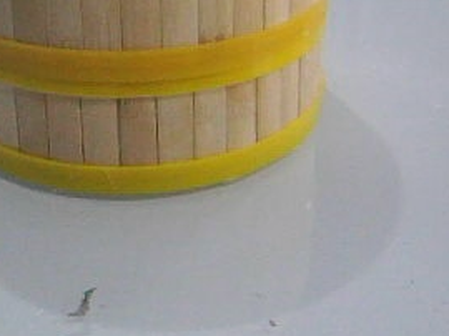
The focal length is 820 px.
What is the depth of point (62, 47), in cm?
37.5
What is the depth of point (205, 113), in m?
0.393
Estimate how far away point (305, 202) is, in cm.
40.2
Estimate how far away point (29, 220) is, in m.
0.391
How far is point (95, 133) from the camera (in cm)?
38.9
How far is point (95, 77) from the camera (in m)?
0.377
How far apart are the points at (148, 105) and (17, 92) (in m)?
0.065
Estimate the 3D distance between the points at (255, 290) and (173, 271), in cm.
3.7
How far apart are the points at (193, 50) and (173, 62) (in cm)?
1.1
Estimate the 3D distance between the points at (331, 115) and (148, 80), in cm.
14.4
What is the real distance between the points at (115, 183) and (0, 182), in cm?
6.5
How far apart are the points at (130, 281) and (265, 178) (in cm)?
10.0
